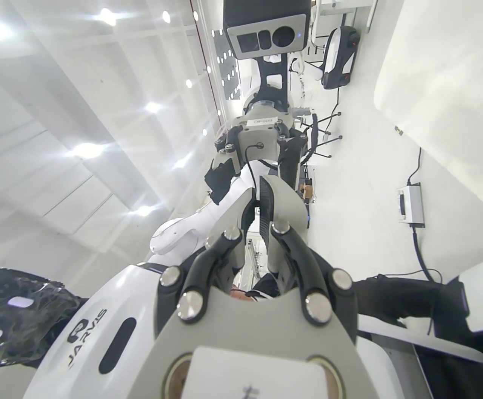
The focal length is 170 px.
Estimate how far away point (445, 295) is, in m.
0.547
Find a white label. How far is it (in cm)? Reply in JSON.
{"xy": [219, 373], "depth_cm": 4.4}
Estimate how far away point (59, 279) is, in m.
3.060
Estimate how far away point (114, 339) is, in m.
0.285
